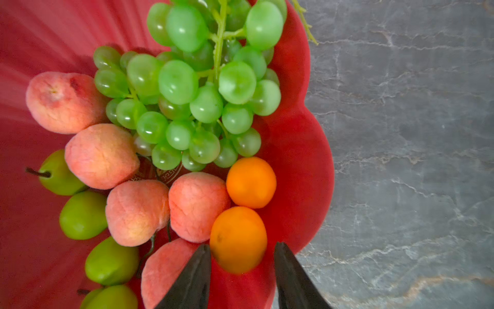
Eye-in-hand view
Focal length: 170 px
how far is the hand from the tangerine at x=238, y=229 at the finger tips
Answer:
15 mm
